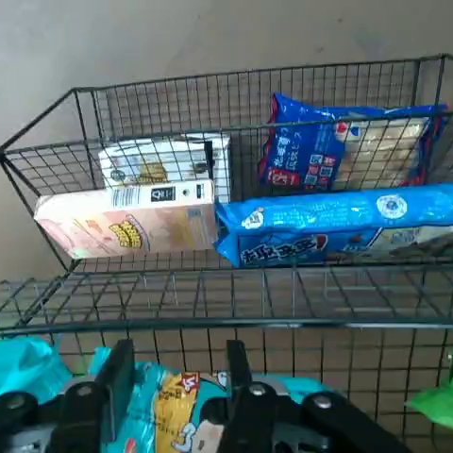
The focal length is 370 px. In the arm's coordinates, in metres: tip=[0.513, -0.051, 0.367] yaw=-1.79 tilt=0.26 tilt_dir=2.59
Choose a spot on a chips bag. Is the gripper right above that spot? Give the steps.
Chips bag: at (173, 411)
Where the gripper would land: (209, 220)
Error right in the picture: about -0.002 m
Error up in the picture: about -0.018 m
Picture right, in the arm's axes = (cos(yaw), sin(yaw)) = (cos(-1.79), sin(-1.79)) = (-0.217, -0.976)
Picture up, in the arm's axes = (-sin(yaw), cos(yaw)) = (0.976, -0.217)
Move = error right * picture right + error up * picture up = -0.002 * (-0.217, -0.976) + (-0.018) * (0.976, -0.217) = (-0.017, 0.006) m
New position = tip + move = (0.513, -0.051) + (-0.017, 0.006) = (0.496, -0.045) m
Length of the move = sqrt((-0.017)^2 + 0.006^2) = 0.018 m
Lined up (within 0.02 m)? 0.018 < 0.02, so yes
